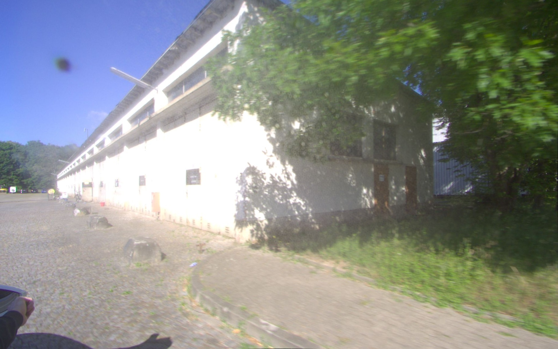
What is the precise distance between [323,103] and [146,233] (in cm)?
701

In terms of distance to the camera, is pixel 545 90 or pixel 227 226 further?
pixel 227 226

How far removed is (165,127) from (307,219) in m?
6.99

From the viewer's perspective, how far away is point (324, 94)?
259cm

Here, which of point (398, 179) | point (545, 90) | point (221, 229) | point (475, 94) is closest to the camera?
point (475, 94)

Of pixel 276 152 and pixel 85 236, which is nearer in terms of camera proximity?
pixel 276 152

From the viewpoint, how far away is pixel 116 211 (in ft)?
51.3

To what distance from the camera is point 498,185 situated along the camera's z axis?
9804mm

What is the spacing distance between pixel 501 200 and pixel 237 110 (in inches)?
408

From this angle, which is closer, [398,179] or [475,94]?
[475,94]

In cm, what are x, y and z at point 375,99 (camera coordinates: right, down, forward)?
(96, -77, 285)

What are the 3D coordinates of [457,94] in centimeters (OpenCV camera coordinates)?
(184, -85, 295)

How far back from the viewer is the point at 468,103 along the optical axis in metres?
2.97

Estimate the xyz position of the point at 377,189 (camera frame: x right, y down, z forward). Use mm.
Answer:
(3311, 320, 9664)

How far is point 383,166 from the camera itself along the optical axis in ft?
32.6

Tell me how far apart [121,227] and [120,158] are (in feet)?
32.0

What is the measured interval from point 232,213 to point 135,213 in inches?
373

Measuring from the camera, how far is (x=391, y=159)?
35.9 feet

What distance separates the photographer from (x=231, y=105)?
3.82 meters

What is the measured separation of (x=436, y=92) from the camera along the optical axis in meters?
3.21

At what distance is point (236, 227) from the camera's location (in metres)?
6.90

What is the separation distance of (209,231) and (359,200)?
15.4 ft

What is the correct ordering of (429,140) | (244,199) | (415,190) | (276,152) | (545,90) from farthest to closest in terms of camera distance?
1. (429,140)
2. (415,190)
3. (276,152)
4. (244,199)
5. (545,90)
